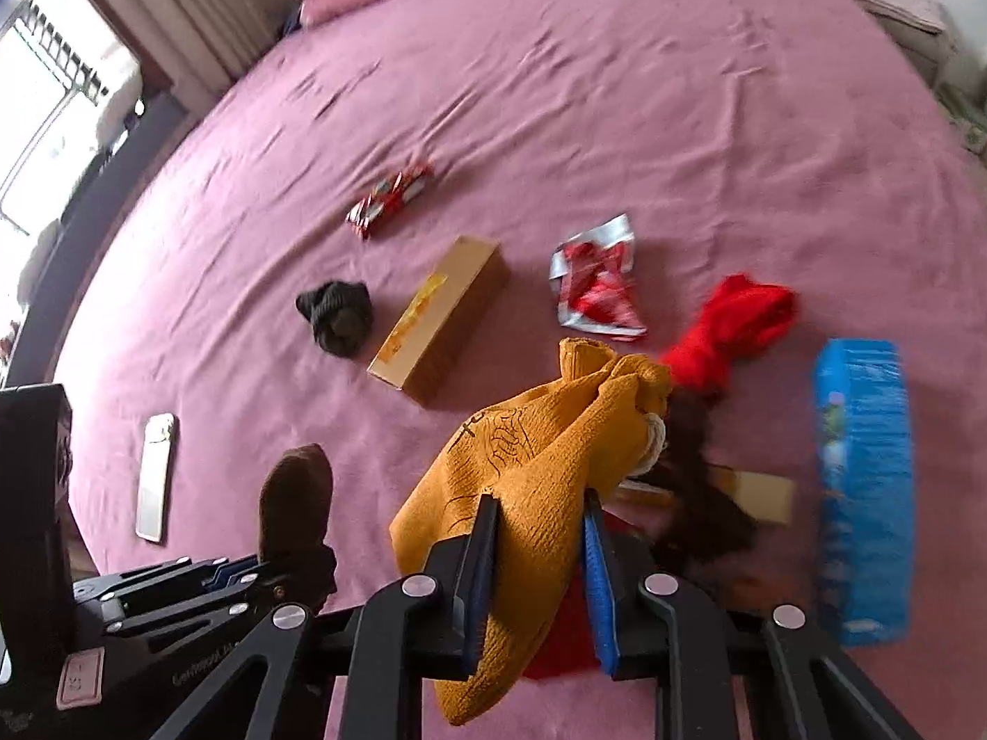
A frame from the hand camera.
Is the width of the tan carton near (439,319) small enough for fingers that open to 20 mm? (yes/no)
no

Direction in the image for moving the dark brown cloth near (704,494) to the red snack wrapper near (392,198)? Answer up or down.
up

If the blue carton near (865,479) were slid to the tan carton near (439,319), which way would it move in the image, down or up?
up

which way does the red snack wrapper near (392,198) move in the image to get to the dark balled sock, up or down?
down

State whether the dark balled sock lies to the right or left of the torn red-and-silver wrapper near (597,277) as seen in the image.
left

